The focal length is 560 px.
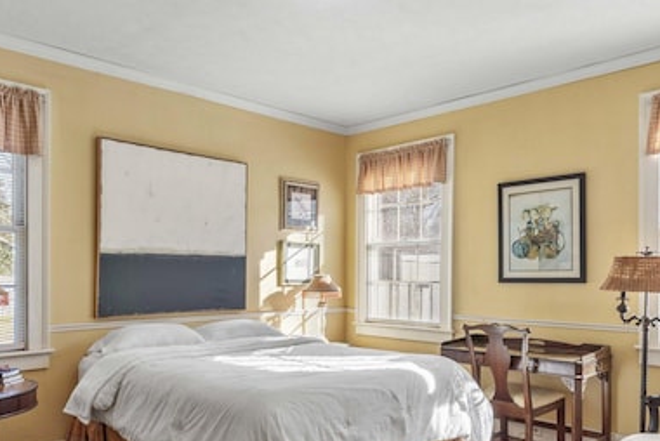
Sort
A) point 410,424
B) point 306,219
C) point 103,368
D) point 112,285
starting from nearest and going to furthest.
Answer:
point 410,424 → point 103,368 → point 112,285 → point 306,219

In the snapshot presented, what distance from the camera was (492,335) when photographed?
11.5 ft

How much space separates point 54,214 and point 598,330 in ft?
12.3

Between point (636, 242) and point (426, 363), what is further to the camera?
point (636, 242)

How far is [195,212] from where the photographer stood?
14.5ft

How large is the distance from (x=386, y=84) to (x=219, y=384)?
110 inches

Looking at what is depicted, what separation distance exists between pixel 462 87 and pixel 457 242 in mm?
1241

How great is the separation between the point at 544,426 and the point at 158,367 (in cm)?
258

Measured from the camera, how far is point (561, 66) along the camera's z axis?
13.3ft

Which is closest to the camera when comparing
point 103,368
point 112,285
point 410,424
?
point 410,424

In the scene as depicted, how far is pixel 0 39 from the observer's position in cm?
361

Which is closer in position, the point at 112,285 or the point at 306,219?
the point at 112,285

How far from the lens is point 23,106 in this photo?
3652 mm

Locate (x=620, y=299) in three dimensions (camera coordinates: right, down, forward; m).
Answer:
(1.93, 0.53, 3.66)

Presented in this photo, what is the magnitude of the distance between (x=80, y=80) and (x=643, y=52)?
12.3ft

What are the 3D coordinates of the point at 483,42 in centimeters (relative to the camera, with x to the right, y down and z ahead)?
(98, -112, 368)

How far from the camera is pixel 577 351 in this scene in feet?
12.0

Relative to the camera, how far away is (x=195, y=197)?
4.44 m

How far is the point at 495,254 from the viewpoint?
4.47m

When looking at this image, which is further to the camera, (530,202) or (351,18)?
(530,202)

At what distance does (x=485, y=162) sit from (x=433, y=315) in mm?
1375

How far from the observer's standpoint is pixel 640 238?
369 cm

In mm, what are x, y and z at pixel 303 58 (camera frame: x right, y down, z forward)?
(-178, -1092, 3966)
